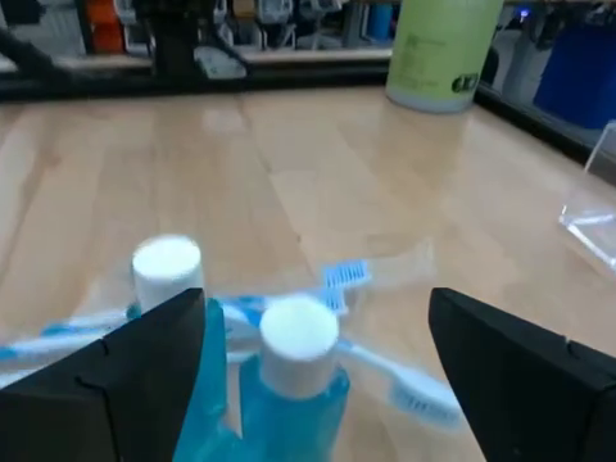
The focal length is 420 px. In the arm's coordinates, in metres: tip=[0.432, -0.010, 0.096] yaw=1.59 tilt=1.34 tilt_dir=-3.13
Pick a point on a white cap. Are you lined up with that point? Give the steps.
White cap: pixel (298, 322)
Spot straight below the gripper: (313, 333)
Offset right in the picture ≈ -0.004 m
Offset up in the picture ≈ 0.004 m
Picture right, in the arm's axes = (cos(yaw), sin(yaw)) = (cos(1.59), sin(1.59)) = (-0.019, 1.000)
Picture up, in the arm's axes = (-sin(yaw), cos(yaw)) = (-1.000, -0.019)
Move = offset right · picture right + offset up · picture up = -0.004 · (-0.019, 1.000) + 0.004 · (-1.000, -0.019) = (-0.004, -0.004) m
Target = tip + move = (0.432, -0.010) + (-0.004, -0.004) = (0.428, -0.014) m
Distance to move = √((-0.004)² + (-0.004)²) = 0.006 m
Lined up (within 0.02 m)? 0.006 < 0.02, so yes
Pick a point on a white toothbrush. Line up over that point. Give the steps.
White toothbrush: pixel (421, 395)
Spot straight below the gripper: (313, 333)
Offset right in the picture ≈ 0.050 m
Offset up in the picture ≈ 0.024 m, after correcting for the viewing angle (in raw pixels, the point is below the landing spot)
Picture right, in the arm's axes = (cos(yaw), sin(yaw)) = (cos(1.59), sin(1.59)) = (-0.019, 1.000)
Picture up, in the arm's axes = (-sin(yaw), cos(yaw)) = (-1.000, -0.019)
Move = offset right · picture right + offset up · picture up = 0.050 · (-0.019, 1.000) + 0.024 · (-1.000, -0.019) = (-0.025, 0.050) m
Target = tip + move = (0.432, -0.010) + (-0.025, 0.050) = (0.407, 0.040) m
Distance to move = √((-0.025)² + 0.050²) = 0.056 m
Already lined up (within 0.02 m)? 0.056 ≥ 0.02, so no
